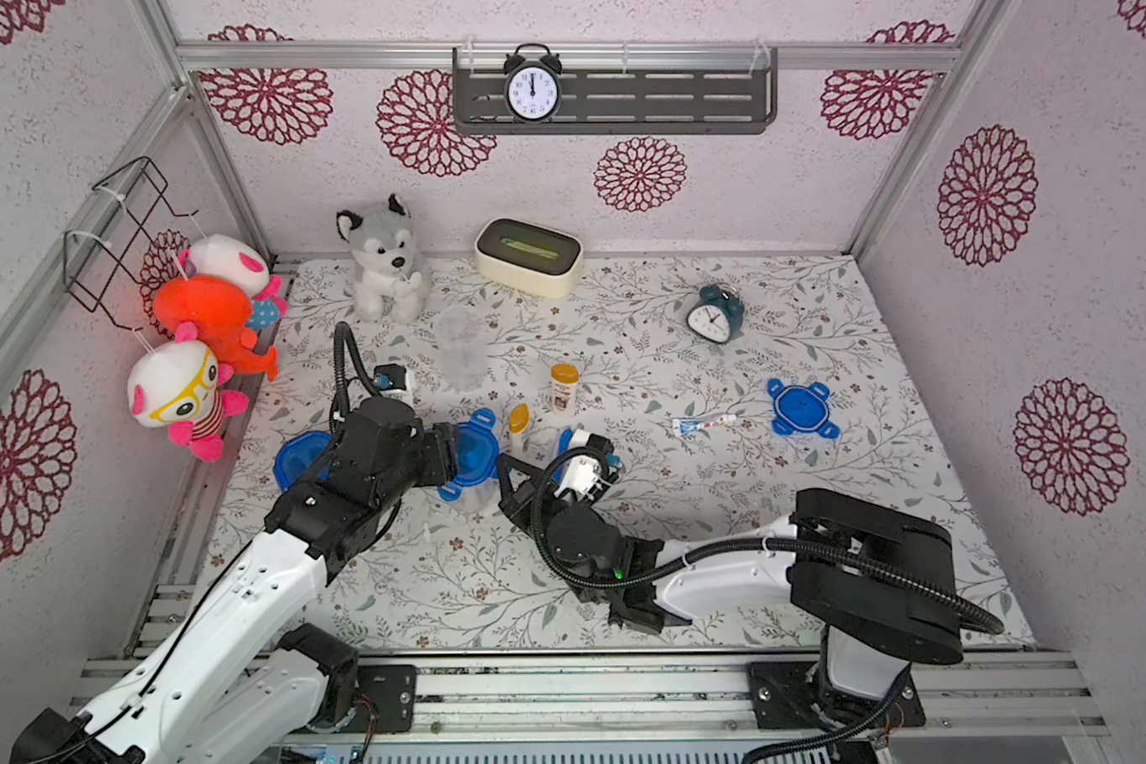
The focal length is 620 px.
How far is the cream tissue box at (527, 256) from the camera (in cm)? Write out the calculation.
Physical size ≈ 21.4 cm
Opposite edges: (473, 243), (581, 270)
Size in pixels = √((581 - 473)² + (270 - 243)²) = 111 px
Distance from the camera = focal length × physical size / size in pixels = 620 × 21.4 / 111 = 119.5 cm
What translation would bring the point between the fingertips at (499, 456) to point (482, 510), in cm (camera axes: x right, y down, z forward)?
-3.1, 10.1, 10.3
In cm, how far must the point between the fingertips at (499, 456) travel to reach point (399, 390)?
17.1
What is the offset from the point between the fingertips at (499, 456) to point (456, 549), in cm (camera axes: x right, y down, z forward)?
-6.5, 14.7, 7.1
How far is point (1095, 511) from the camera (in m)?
0.760
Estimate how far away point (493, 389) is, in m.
1.046
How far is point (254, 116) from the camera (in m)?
1.042
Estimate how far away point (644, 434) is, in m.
0.989
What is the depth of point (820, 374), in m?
1.069
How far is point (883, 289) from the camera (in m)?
1.201
